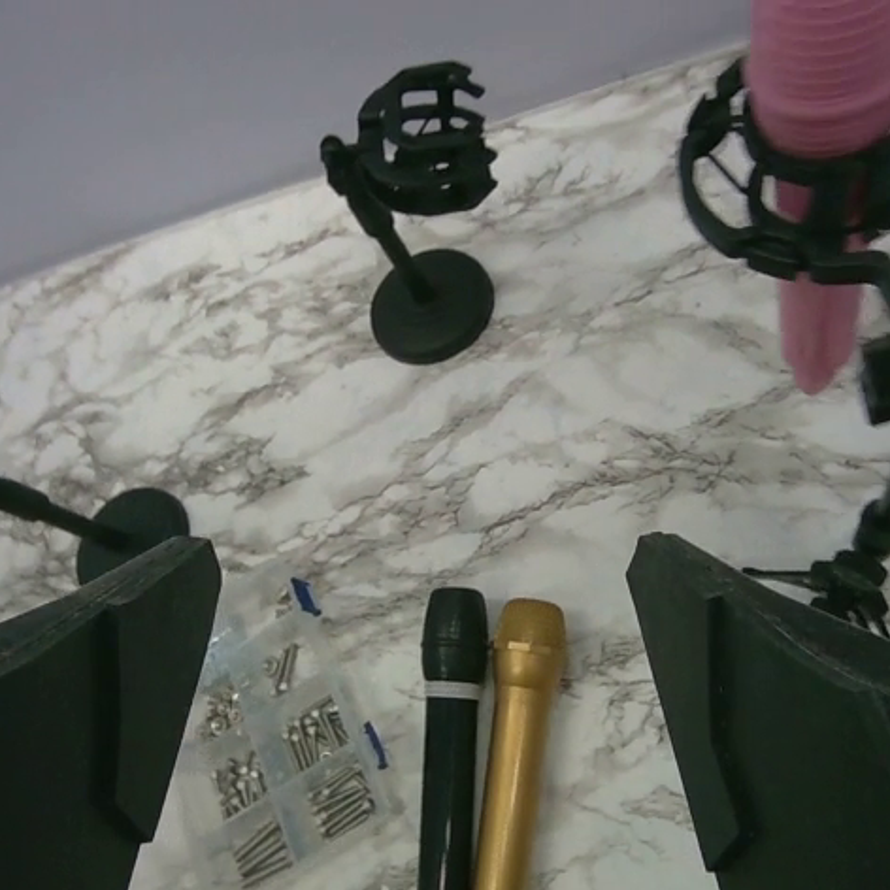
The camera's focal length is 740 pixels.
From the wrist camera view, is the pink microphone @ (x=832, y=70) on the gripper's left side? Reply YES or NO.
NO

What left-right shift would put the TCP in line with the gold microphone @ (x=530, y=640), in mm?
right 54 mm

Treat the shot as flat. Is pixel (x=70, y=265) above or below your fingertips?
above

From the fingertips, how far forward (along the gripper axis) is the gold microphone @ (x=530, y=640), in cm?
12.5 cm

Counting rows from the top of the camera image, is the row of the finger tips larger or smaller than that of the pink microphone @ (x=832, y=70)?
larger

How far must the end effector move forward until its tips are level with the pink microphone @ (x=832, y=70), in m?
0.112 m

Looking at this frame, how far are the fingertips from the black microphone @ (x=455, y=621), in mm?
341 mm

